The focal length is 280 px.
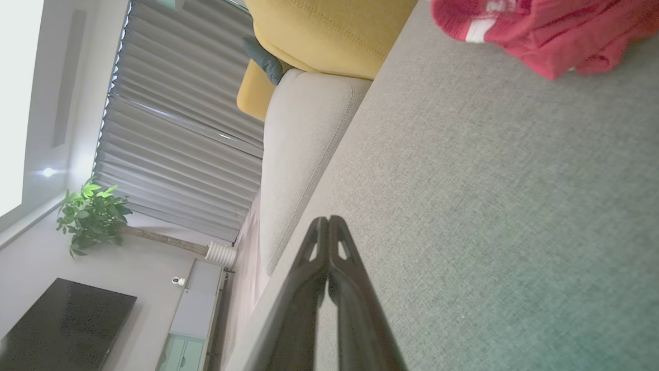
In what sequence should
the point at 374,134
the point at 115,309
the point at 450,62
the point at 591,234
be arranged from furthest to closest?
1. the point at 115,309
2. the point at 374,134
3. the point at 450,62
4. the point at 591,234

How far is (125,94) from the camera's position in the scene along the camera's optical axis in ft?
10.58

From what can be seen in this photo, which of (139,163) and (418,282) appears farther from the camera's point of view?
(139,163)

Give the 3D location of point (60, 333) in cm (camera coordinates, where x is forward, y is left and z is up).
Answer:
(197.5, 213.7, -116.9)

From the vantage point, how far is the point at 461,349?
131 millimetres

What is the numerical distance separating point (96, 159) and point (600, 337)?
14.876 ft

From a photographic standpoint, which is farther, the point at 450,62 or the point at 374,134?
the point at 374,134

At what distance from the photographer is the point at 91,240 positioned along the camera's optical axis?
287.2 centimetres

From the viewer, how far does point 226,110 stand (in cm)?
354.8

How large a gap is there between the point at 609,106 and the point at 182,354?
2766 millimetres

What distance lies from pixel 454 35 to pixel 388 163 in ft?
0.34

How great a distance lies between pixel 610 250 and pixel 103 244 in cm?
397.3

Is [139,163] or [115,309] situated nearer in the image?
[115,309]

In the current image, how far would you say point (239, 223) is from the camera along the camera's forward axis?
416.2 cm

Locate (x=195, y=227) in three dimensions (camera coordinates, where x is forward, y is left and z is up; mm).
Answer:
(4052, 2007, -634)

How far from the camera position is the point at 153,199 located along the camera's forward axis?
3.76 m

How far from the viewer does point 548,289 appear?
0.11 m

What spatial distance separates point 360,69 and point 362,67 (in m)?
0.01

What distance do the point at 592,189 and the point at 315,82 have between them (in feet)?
2.96

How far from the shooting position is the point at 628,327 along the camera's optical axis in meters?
0.09

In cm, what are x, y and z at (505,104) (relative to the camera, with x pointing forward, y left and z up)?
(16.1, -10.2, 4.7)

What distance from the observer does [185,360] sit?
6.811 ft

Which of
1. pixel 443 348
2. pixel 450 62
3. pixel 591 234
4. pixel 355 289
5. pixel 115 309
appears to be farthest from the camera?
pixel 115 309
